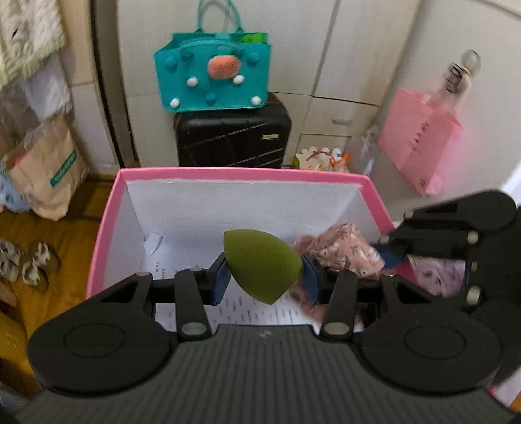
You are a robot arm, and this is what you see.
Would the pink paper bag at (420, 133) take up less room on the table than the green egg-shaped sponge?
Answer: no
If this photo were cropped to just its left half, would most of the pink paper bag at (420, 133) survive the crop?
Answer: no
